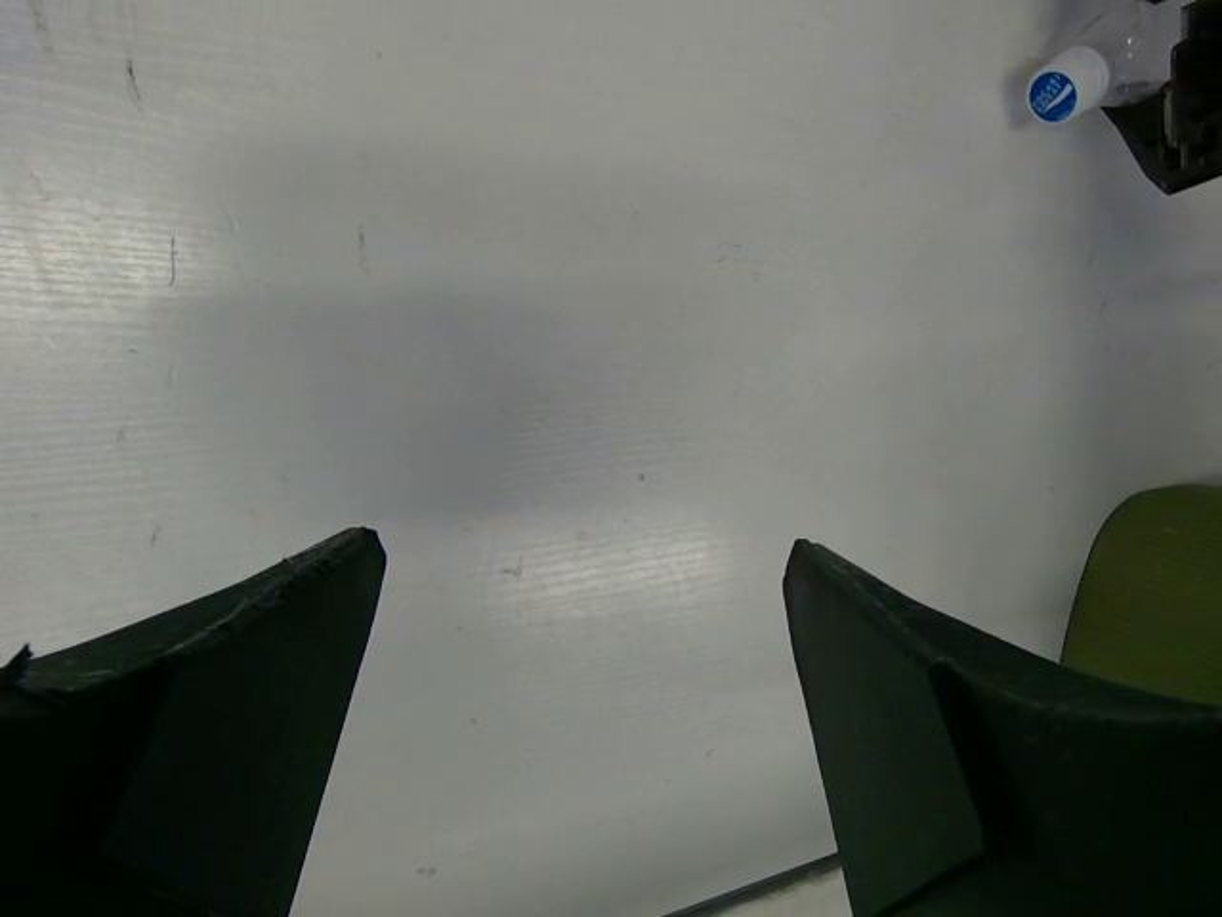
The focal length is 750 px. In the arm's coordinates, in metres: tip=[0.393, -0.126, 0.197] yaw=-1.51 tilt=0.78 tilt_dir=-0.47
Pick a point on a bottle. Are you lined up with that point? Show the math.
Bottle: pixel (1117, 58)
Going straight down, the gripper lands at: (403, 416)
Gap right in the picture ~ 0.361 m
Gap up in the picture ~ 0.168 m
Picture right, in the arm's axes = (cos(yaw), sin(yaw)) = (cos(-1.51), sin(-1.51)) = (0.061, -0.998)
Picture up, in the arm's axes = (-sin(yaw), cos(yaw)) = (0.998, 0.061)
Move = gap right * picture right + gap up * picture up = 0.361 * (0.061, -0.998) + 0.168 * (0.998, 0.061) = (0.190, -0.350) m
Goal = tip + move = (0.393, -0.126) + (0.190, -0.350) = (0.583, -0.476) m
Distance to move = sqrt(0.190**2 + (-0.350)**2) = 0.398 m
Lined up (within 0.02 m)? 0.398 >= 0.02, so no
